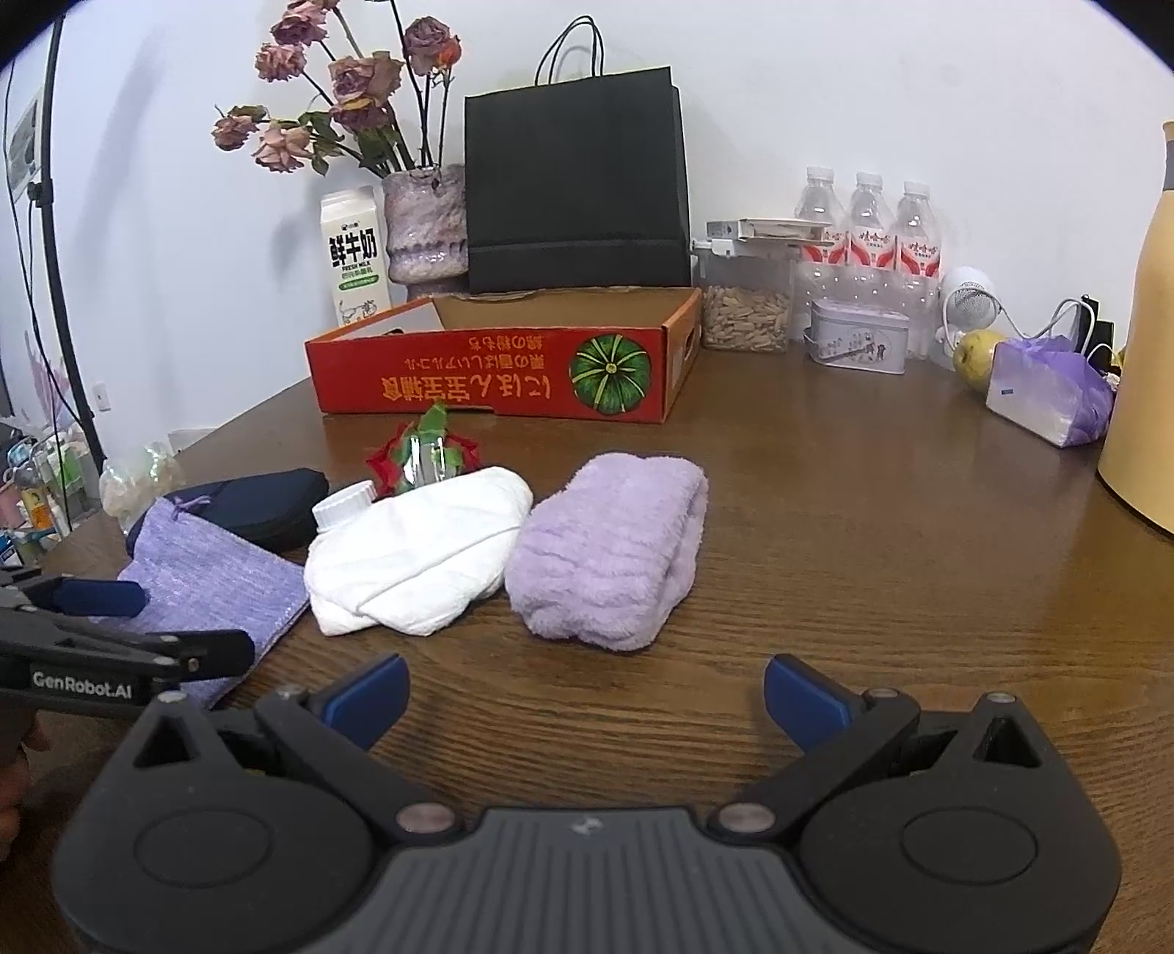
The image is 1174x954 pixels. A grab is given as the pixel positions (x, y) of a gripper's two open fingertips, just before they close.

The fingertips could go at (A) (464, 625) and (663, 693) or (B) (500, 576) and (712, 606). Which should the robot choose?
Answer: B

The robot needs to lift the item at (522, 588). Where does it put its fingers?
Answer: [[499, 585], [718, 564]]

